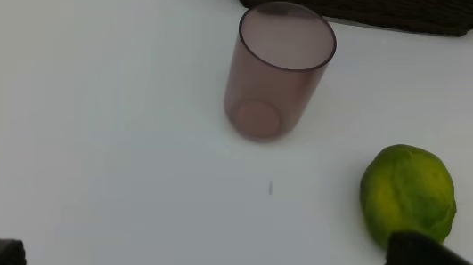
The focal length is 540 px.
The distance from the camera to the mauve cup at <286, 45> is 40.6 cm.
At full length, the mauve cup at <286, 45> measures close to 10.6 cm.
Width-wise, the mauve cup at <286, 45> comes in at 6.2 cm.
